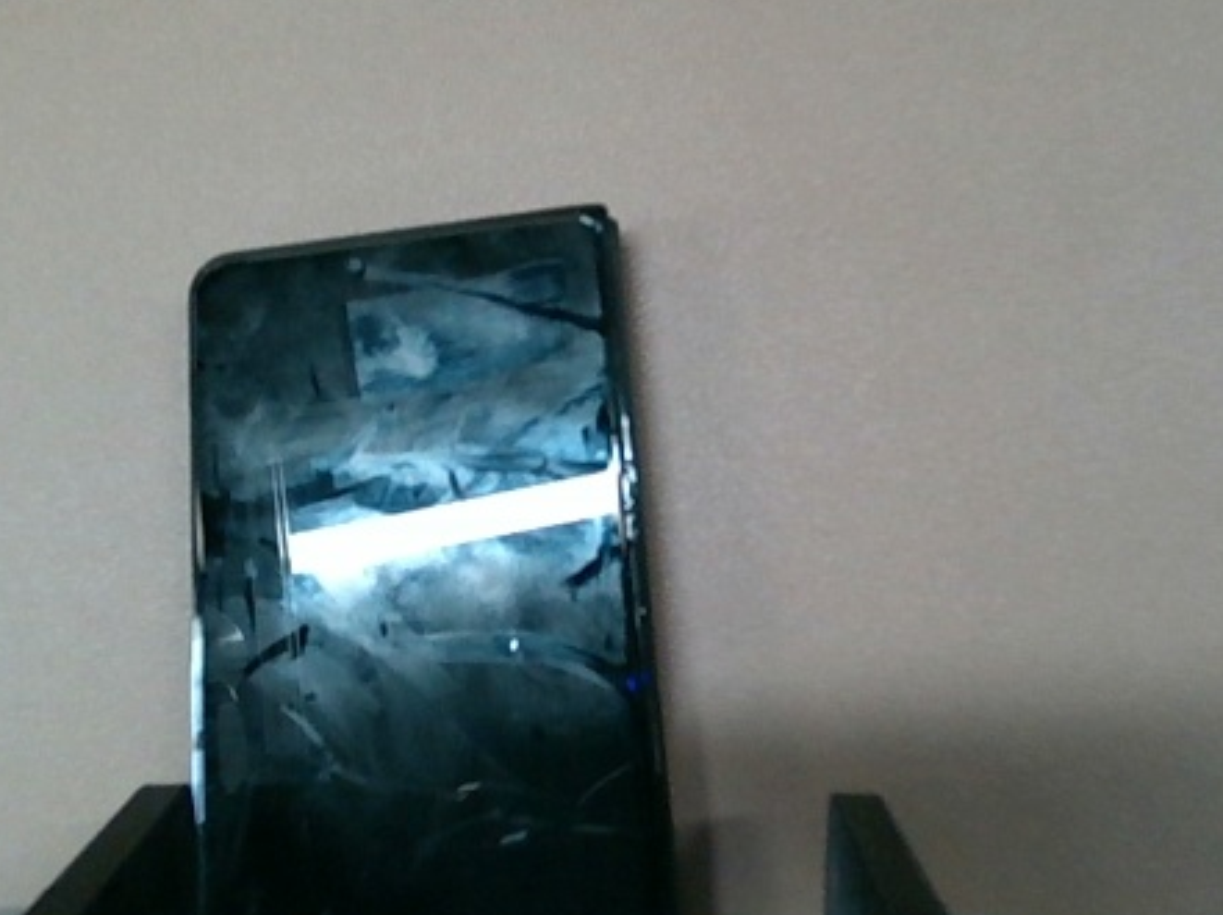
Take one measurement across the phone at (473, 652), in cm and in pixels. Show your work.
Real size ≈ 6.9 cm
Opposite edges: (194, 660), (649, 648)
Size in pixels = √((649 − 194)² + (660 − 648)²) = 455 px
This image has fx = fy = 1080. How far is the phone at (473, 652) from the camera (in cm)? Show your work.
Distance = focal length × real size ÷ size in pixels = 1080 × 6.9 ÷ 455 = 16.4 cm
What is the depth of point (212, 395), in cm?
17.0
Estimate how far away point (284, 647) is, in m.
0.16
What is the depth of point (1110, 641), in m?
0.16
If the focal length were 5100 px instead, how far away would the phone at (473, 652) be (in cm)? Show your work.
Distance = focal length × real size ÷ size in pixels = 5100 × 6.9 ÷ 455 = 77.3 cm
